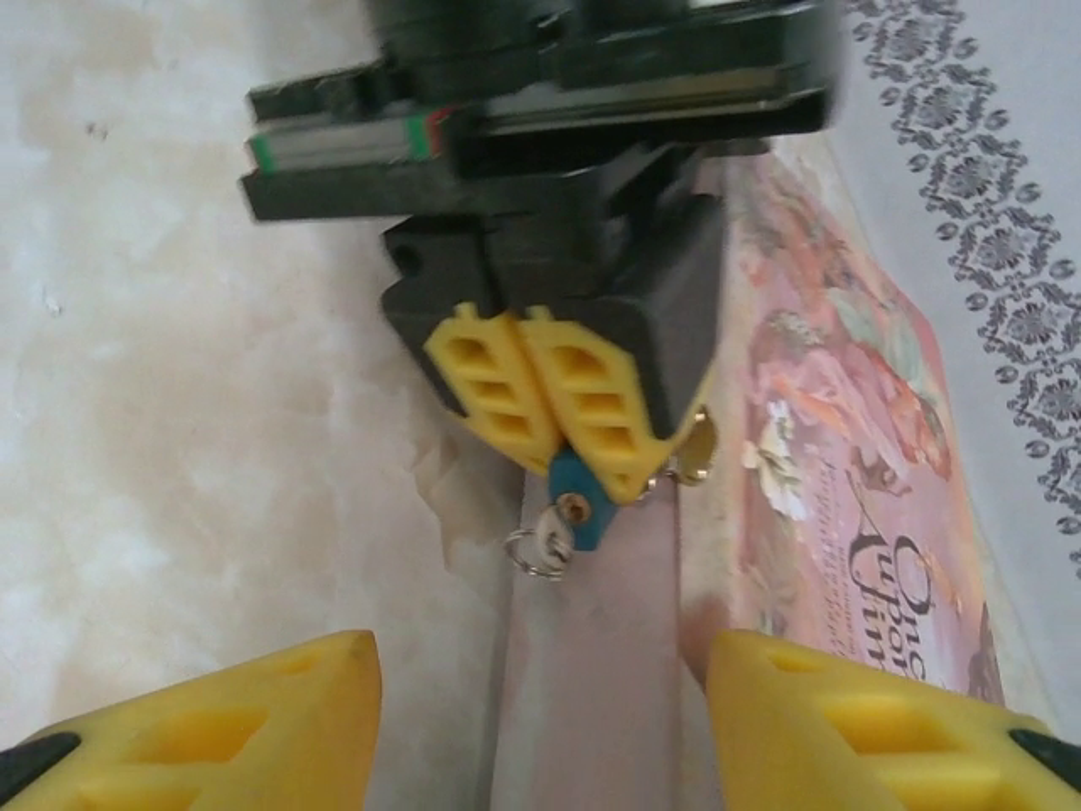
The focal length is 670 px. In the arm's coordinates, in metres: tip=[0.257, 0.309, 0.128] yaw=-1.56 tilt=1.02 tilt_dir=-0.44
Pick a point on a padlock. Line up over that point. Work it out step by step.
Padlock: at (578, 511)
Where the gripper would land: (290, 686)
Offset right in the image ≈ 0.038 m
Offset up in the image ≈ 0.038 m
Image right, in the arm's axes = (cos(yaw), sin(yaw)) = (cos(-1.56), sin(-1.56)) = (0.011, -1.000)
Image up, in the arm's axes = (-sin(yaw), cos(yaw)) = (1.000, 0.011)
Move = offset right × image right + offset up × image up = 0.038 × (0.011, -1.000) + 0.038 × (1.000, 0.011) = (0.038, -0.038) m
Goal = tip + move = (0.257, 0.309) + (0.038, -0.038) = (0.295, 0.271) m
Length of the move = √(0.038² + (-0.038)²) = 0.054 m
Lined up to begin with (within 0.02 m)? 0.054 ≥ 0.02, so no
